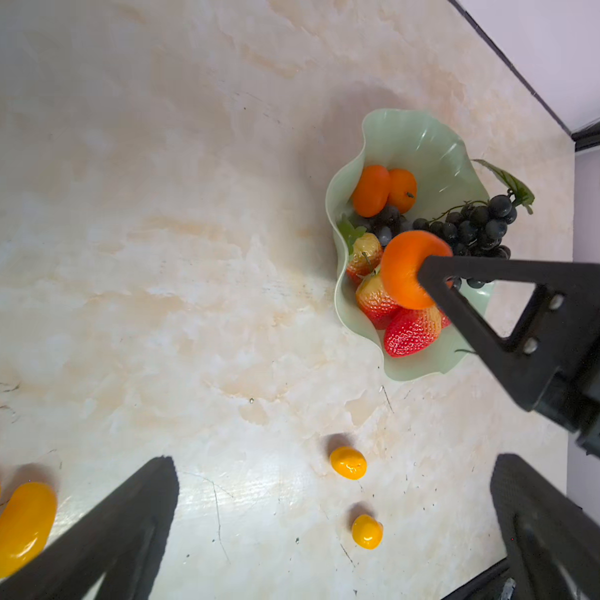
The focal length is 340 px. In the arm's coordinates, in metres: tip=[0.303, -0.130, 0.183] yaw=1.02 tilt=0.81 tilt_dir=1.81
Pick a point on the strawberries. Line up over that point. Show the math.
Strawberries: at (412, 333)
Where the gripper would land: (179, 381)
Offset right in the picture ~ 0.170 m
Offset up in the picture ~ 0.027 m
Picture right, in the arm's axes = (cos(yaw), sin(yaw)) = (cos(1.02), sin(1.02)) = (0.523, 0.852)
Picture up, in the arm's axes = (-sin(yaw), cos(yaw)) = (-0.852, 0.523)
Move = offset right * picture right + offset up * picture up = 0.170 * (0.523, 0.852) + 0.027 * (-0.852, 0.523) = (0.066, 0.159) m
Goal = tip + move = (0.303, -0.130) + (0.066, 0.159) = (0.369, 0.029) m
Length of the move = sqrt(0.066**2 + 0.159**2) = 0.172 m
Lined up already (within 0.02 m)? 0.172 >= 0.02, so no
